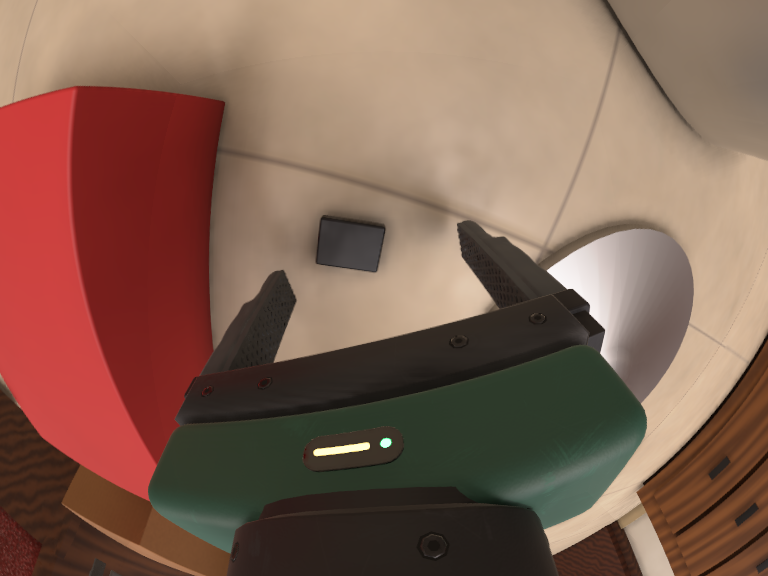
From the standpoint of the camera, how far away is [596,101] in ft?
0.534

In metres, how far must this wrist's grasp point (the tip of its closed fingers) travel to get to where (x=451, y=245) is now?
0.067

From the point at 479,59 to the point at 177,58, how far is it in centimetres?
21.4

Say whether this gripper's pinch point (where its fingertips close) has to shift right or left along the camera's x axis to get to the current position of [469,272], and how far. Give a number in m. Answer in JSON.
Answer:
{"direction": "right", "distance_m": 0.074}

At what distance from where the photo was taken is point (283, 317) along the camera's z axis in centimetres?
16.4

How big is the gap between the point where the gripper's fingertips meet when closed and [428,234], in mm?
53

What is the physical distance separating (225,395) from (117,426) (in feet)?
0.471

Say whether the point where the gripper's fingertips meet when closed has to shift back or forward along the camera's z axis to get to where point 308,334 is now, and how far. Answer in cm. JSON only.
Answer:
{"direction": "forward", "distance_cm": 6.4}

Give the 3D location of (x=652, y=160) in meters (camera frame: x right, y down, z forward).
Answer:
(0.249, -0.118, 0.182)

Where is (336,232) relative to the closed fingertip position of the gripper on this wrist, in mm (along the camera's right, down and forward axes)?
(-25, -22, 13)

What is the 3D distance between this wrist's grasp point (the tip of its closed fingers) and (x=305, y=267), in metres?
0.062

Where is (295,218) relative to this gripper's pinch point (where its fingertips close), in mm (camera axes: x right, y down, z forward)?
(-55, -33, 17)

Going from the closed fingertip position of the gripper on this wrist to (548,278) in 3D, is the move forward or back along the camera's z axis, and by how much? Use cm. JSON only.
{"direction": "back", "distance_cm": 8.7}

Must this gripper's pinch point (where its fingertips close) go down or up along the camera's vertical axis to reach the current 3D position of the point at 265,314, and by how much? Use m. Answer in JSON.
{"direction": "down", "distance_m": 0.029}

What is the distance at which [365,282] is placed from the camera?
22.8 centimetres

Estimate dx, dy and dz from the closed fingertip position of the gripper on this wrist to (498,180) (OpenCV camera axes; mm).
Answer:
(89, -61, 10)

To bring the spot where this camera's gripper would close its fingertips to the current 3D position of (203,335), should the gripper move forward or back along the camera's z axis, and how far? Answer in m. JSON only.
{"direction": "forward", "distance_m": 0.038}

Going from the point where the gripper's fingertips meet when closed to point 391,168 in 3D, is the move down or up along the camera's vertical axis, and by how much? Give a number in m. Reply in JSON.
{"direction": "up", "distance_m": 0.064}

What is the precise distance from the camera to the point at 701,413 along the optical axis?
486mm

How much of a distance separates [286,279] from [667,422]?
847mm
